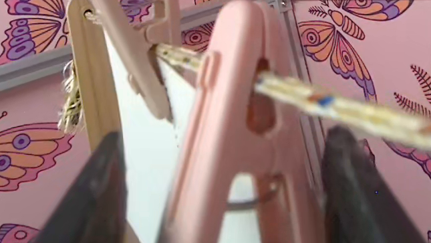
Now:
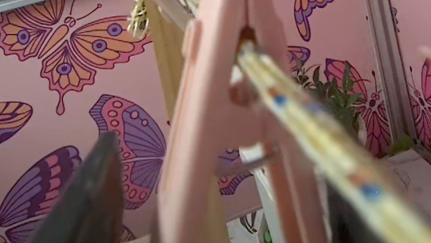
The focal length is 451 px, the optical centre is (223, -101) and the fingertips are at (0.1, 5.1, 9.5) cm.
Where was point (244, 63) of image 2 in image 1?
[266, 87]
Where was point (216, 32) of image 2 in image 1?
[236, 57]
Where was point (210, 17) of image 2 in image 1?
[229, 44]
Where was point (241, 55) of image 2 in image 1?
[259, 82]
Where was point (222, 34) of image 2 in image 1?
[243, 59]
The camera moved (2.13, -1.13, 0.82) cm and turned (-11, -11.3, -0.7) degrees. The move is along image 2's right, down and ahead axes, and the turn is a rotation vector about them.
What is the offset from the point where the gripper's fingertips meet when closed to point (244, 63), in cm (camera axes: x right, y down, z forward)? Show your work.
In image 1: (266, 87)
Lens distortion: small
Without the rotation = (266, 87) rotated by (11, 11.3, 0.7) degrees = (352, -2)
Shift in x = 352 - 244 = 108 px
Pixels from centre = 352 - 223 = 129 px
Depth = (focal length * move right - pixels from centre * move ahead) / shift = (451 * 2.13 - 129 * 0.82) / 108 = (960.63 - 105.78) / 108 = 854.85 / 108 = 7.9 cm
Right of the camera: about 0.4 cm
Down from the camera: about 2.7 cm
Offset = (right, down, depth) - fingertips = (0.4, 2.7, 7.9) - (0.1, 5.1, 9.5) = (0.3, -2.4, -1.6) cm
Between the fingers? no
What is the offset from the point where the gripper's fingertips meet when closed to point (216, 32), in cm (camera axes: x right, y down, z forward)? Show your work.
In image 1: (236, 57)
Lens distortion: small
Without the rotation = (236, 57) rotated by (11, 11.3, 0.7) degrees = (323, -32)
Shift in x = 323 - 216 = 107 px
Pixels from centre = 323 - 223 = 100 px
Depth = (focal length * move right - pixels from centre * move ahead) / shift = (451 * 2.13 - 100 * 0.82) / 107 = (960.63 - 82) / 107 = 878.63 / 107 = 8.2 cm
Right of the camera = (x - centre x) * depth / focal length = (216 - 223) * 8.2 / 451 = -0.1 cm
Down from the camera = (y - centre y) * depth / focal length = (32 - (-101)) * 8.2 / 451 = 2.4 cm
Offset = (right, down, depth) - fingertips = (-0.1, 2.4, 8.2) - (0.1, 5.1, 9.5) = (-0.2, -2.7, -1.3) cm
Between the fingers? no
